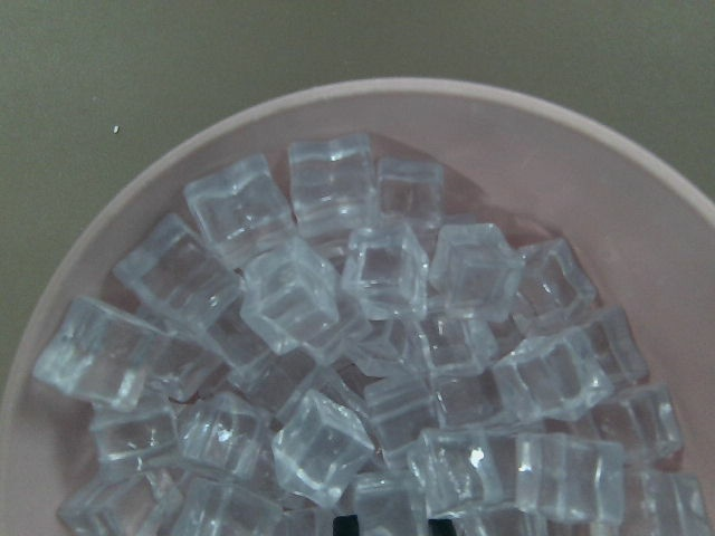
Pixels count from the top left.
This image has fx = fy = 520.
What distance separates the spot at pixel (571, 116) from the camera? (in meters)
0.118 meters or so.
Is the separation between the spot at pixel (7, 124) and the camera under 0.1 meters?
no
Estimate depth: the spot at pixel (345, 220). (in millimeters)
153 millimeters from the camera.
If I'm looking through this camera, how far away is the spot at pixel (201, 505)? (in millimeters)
About 157 millimeters from the camera.
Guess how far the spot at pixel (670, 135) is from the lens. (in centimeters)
Around 21.0 centimeters.
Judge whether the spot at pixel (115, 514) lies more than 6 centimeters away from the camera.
yes
